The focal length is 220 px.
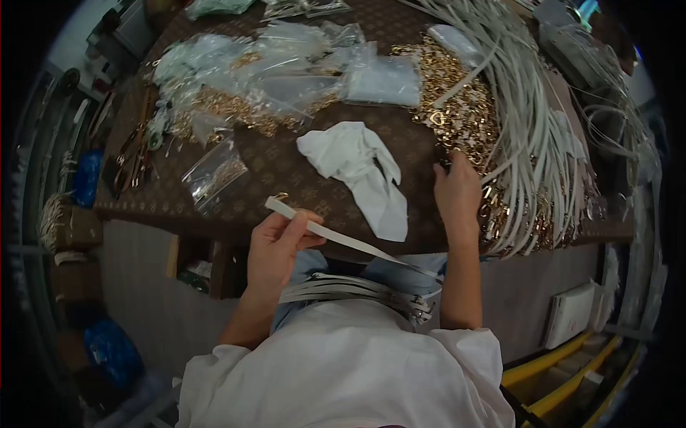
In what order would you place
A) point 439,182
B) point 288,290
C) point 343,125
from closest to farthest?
point 439,182 → point 343,125 → point 288,290

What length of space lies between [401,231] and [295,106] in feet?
0.886

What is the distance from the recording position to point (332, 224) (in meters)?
0.332

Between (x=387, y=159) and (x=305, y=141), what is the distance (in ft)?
0.428

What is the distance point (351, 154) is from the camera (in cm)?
32.4

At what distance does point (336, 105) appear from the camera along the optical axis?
0.359 m

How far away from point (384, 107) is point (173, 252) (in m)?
1.153

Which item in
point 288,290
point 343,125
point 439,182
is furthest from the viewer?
point 288,290

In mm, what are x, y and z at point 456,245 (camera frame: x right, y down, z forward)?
(155, 42, 268)

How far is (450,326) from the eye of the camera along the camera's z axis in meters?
0.297

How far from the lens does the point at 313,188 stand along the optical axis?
0.343 metres

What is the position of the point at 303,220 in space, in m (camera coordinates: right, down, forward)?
(-0.043, 0.006, 0.241)

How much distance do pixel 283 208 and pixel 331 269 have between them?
1.320ft

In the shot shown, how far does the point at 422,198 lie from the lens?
333 mm

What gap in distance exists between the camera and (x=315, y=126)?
1.162 ft

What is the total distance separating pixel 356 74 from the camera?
33.5 centimetres

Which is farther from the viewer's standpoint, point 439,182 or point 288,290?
point 288,290

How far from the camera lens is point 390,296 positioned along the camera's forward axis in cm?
44.7

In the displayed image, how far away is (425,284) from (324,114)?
1.529 feet

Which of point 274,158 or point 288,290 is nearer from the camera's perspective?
point 274,158

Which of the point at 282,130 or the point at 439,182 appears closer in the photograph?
the point at 439,182

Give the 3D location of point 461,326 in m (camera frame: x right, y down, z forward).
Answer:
(0.194, 0.181, 0.283)

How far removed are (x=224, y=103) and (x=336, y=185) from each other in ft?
0.922
